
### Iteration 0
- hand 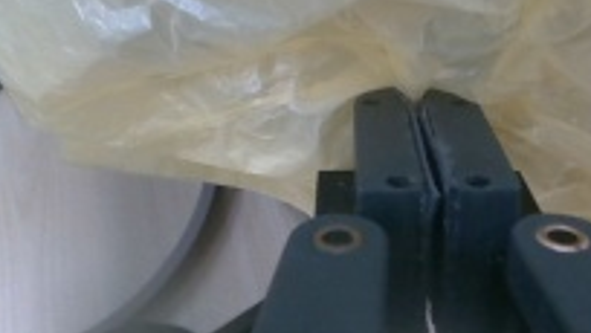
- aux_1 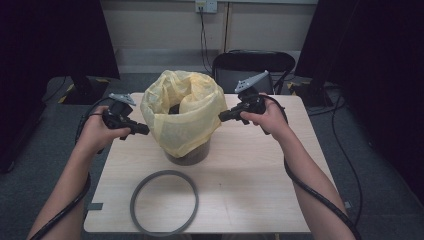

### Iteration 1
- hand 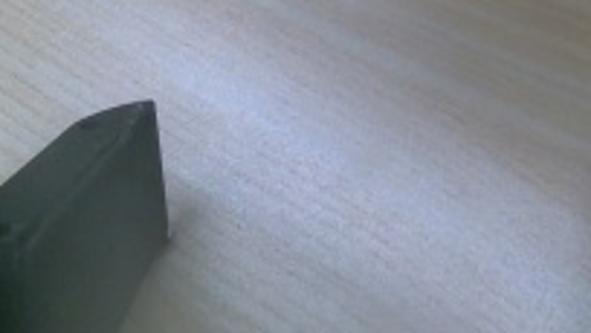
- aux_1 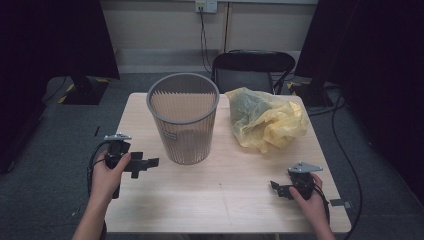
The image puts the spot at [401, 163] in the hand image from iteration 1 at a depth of 10.7 cm.
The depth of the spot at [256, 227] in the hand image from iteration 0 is 33.9 cm.
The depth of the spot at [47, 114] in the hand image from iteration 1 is 11.7 cm.
